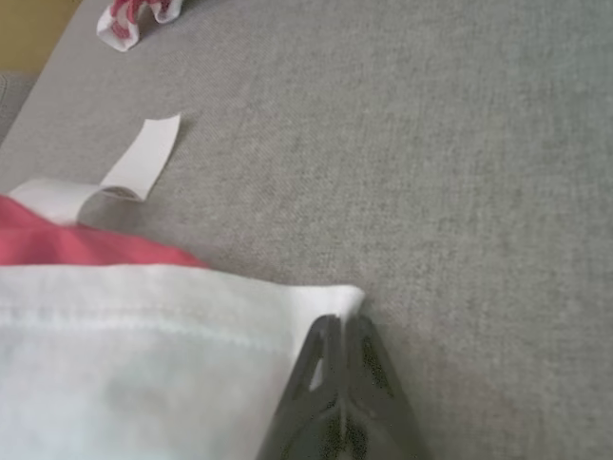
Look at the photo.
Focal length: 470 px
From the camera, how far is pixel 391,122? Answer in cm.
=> Maybe 12.8 cm.
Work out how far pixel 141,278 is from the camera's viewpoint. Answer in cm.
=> 11.2 cm.
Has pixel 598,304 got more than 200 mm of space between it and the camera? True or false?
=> false
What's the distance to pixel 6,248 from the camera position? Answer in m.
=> The depth is 0.131 m.
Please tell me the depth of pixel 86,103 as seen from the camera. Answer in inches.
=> Estimated at 8.8 in.
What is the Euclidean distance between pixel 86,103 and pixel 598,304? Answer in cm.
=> My estimate is 22.1 cm.
